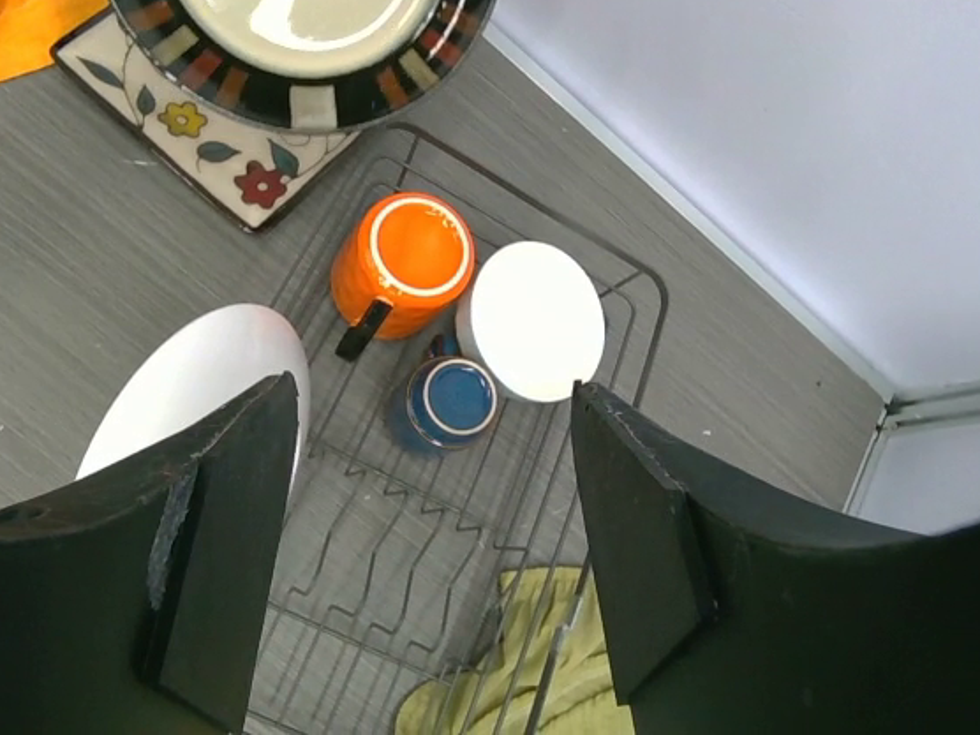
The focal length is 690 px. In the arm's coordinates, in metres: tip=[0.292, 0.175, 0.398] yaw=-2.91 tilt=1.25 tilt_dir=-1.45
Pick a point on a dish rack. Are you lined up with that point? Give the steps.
Dish rack: at (400, 540)
Where the gripper would land if lowered vertically: (271, 513)
Offset right in the picture ~ 0.095 m
Offset up in the picture ~ -0.016 m
Picture right, in the arm's axes = (cos(yaw), sin(yaw)) = (cos(-2.91), sin(-2.91)) = (-0.973, -0.230)
Picture up, in the arm's axes = (-sin(yaw), cos(yaw)) = (0.230, -0.973)
Move = offset right * picture right + offset up * picture up = 0.095 * (-0.973, -0.230) + (-0.016) * (0.230, -0.973) = (-0.096, -0.006) m
Target = tip + move = (0.292, 0.175) + (-0.096, -0.006) = (0.196, 0.169) m
Length of the move = sqrt((-0.096)**2 + (-0.006)**2) = 0.096 m
Lined up (within 0.02 m)? 0.096 >= 0.02, so no
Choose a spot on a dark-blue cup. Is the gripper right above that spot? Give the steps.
Dark-blue cup: at (445, 408)
Where the gripper would land if lowered vertically: (271, 513)
Offset right in the picture ~ 0.094 m
Offset up in the picture ~ 0.061 m
Picture right, in the arm's axes = (cos(yaw), sin(yaw)) = (cos(-2.91), sin(-2.91)) = (-0.973, -0.230)
Picture up, in the arm's axes = (-sin(yaw), cos(yaw)) = (0.230, -0.973)
Move = offset right * picture right + offset up * picture up = 0.094 * (-0.973, -0.230) + 0.061 * (0.230, -0.973) = (-0.077, -0.081) m
Target = tip + move = (0.292, 0.175) + (-0.077, -0.081) = (0.215, 0.094) m
Length of the move = sqrt((-0.077)**2 + (-0.081)**2) = 0.112 m
Lined up (within 0.02 m)? 0.112 >= 0.02, so no
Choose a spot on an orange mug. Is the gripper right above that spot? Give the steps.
Orange mug: at (404, 263)
Where the gripper would land if lowered vertically: (271, 513)
Offset right in the picture ~ 0.062 m
Offset up in the picture ~ 0.153 m
Picture right, in the arm's axes = (cos(yaw), sin(yaw)) = (cos(-2.91), sin(-2.91)) = (-0.973, -0.230)
Picture up, in the arm's axes = (-sin(yaw), cos(yaw)) = (0.230, -0.973)
Move = offset right * picture right + offset up * picture up = 0.062 * (-0.973, -0.230) + 0.153 * (0.230, -0.973) = (-0.025, -0.163) m
Target = tip + move = (0.292, 0.175) + (-0.025, -0.163) = (0.267, 0.012) m
Length of the move = sqrt((-0.025)**2 + (-0.163)**2) = 0.165 m
Lined up (within 0.02 m)? 0.165 >= 0.02, so no
